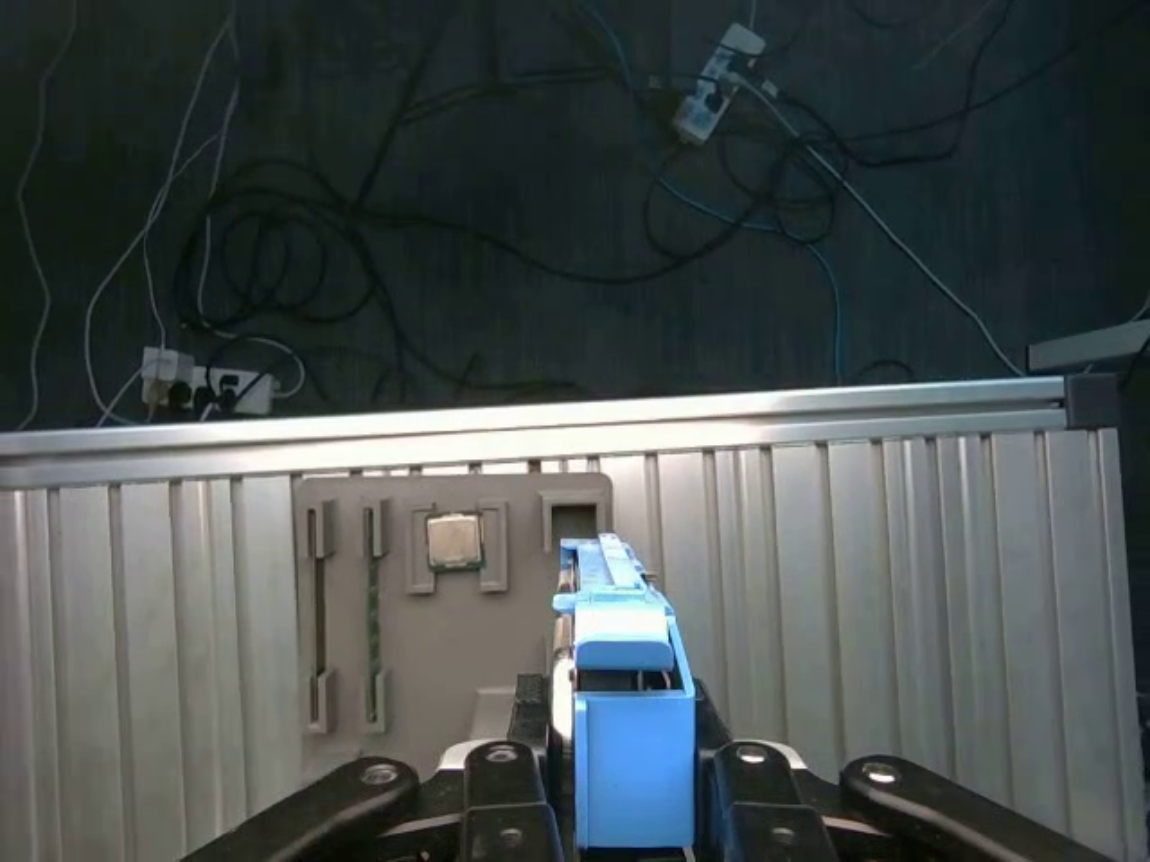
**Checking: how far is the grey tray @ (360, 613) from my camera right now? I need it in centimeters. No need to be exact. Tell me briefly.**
Seen from the camera, the grey tray @ (360, 613) lies at a depth of 47 cm.

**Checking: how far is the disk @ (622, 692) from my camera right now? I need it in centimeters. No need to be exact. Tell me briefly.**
Seen from the camera, the disk @ (622, 692) lies at a depth of 13 cm.

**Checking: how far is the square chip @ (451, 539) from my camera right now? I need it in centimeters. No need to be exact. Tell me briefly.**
Seen from the camera, the square chip @ (451, 539) lies at a depth of 46 cm.

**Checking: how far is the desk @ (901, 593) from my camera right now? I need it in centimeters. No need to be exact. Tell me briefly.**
Seen from the camera, the desk @ (901, 593) lies at a depth of 49 cm.

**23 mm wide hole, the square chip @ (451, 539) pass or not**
no

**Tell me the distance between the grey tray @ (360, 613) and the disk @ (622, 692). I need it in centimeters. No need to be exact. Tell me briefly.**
The grey tray @ (360, 613) and the disk @ (622, 692) sit about 38 cm from each other.

